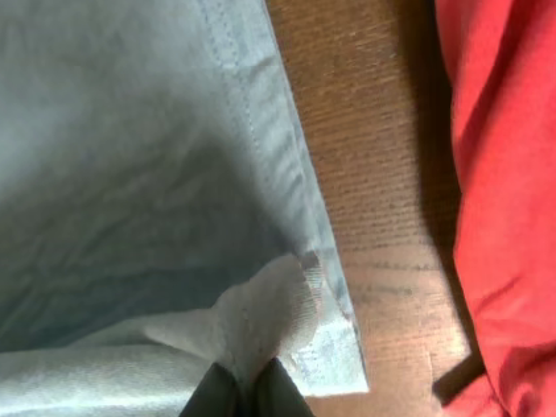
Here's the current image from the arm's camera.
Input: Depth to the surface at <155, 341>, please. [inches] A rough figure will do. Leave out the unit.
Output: 7
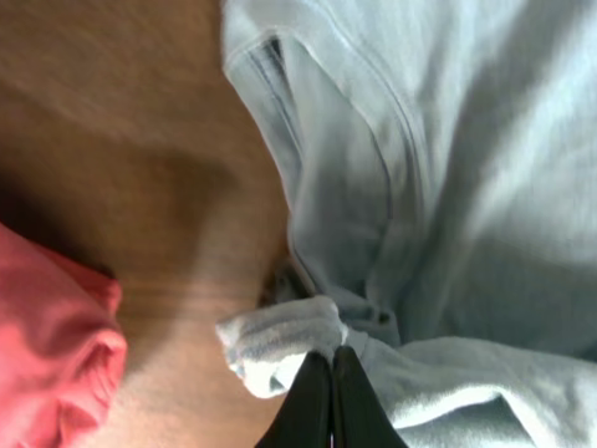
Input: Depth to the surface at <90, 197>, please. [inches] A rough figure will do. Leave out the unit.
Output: 7
